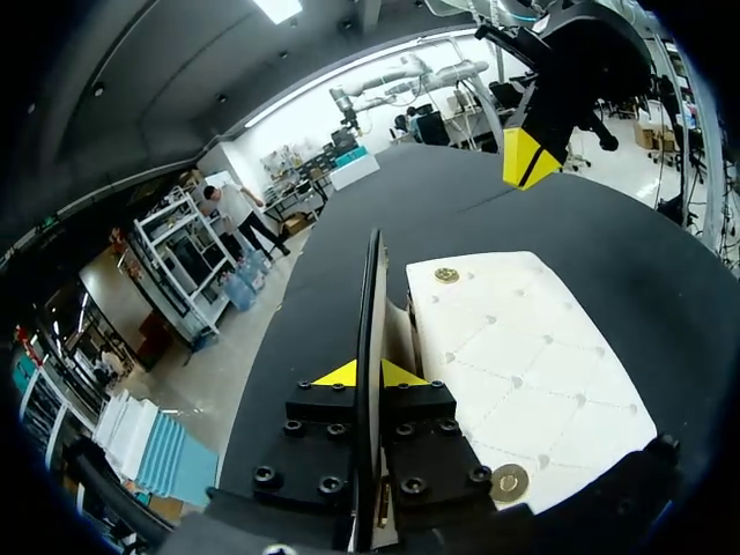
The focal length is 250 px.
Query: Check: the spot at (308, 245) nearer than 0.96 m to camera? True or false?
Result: true
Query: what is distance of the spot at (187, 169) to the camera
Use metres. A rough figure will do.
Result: 4.0
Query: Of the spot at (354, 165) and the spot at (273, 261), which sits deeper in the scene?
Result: spot at (273, 261)
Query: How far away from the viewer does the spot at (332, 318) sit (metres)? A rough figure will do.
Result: 0.4
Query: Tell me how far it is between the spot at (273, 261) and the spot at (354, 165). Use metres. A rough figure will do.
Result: 3.3
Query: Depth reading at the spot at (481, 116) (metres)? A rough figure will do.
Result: 4.3
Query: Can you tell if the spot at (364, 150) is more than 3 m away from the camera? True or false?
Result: false
